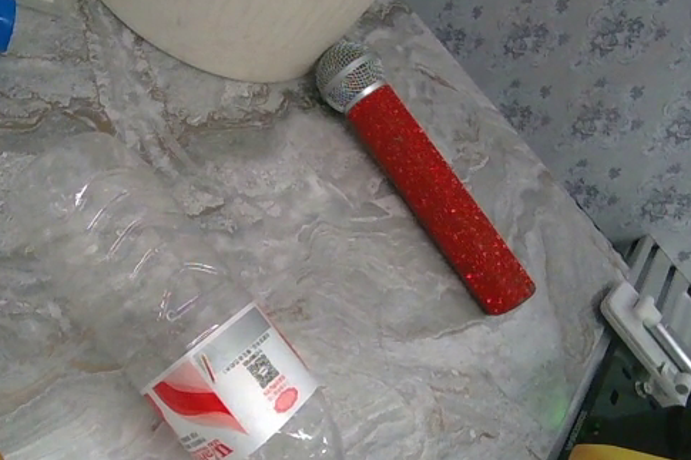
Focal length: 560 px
If the camera pans right, does the bottle at (137, 275) leave the frame later or earlier than whatever is at the centre right now?
A) later
B) earlier
B)
If the image were rotated 180 degrees, which side would the bottle at (137, 275) be on, left or right?
A) right
B) left
A)
